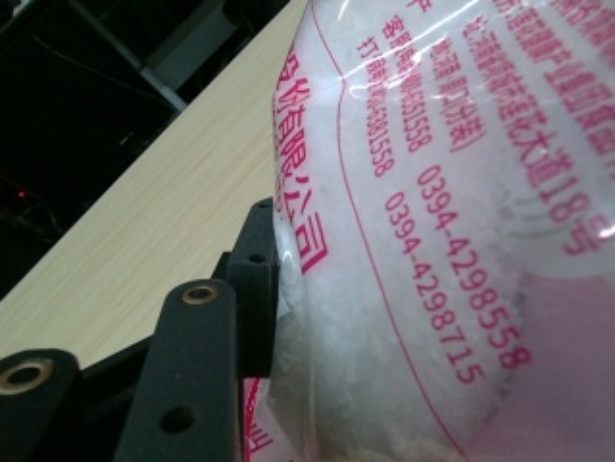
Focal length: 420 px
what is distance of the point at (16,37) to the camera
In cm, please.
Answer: ~104.7 cm
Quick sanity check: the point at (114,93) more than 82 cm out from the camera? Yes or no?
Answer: yes
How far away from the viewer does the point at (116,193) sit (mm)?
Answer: ~441 mm
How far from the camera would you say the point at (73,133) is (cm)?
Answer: ~146.3 cm
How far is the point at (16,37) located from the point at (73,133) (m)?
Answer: ~0.446 m
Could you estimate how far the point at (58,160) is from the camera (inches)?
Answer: ~59.2 in
